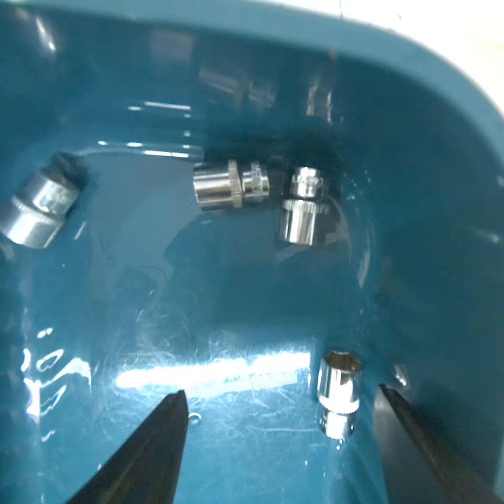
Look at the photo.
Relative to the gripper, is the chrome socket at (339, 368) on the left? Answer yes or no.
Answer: no
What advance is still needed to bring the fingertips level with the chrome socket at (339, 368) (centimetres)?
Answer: Measured along the approach axis, the fingertips are short of the chrome socket at (339, 368) by 1.9 centimetres.
